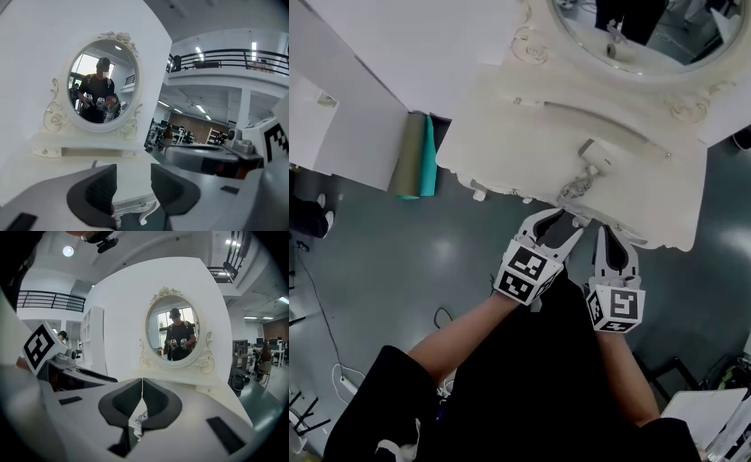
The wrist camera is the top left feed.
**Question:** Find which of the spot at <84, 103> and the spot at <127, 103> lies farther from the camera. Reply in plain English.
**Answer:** Looks like the spot at <127, 103>.

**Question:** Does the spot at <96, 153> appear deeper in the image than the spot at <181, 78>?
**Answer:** No

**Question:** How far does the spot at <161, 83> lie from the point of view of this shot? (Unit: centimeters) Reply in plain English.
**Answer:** Somewhere near 82.3 cm.

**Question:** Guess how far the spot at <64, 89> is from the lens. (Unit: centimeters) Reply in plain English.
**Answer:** About 33.6 cm.

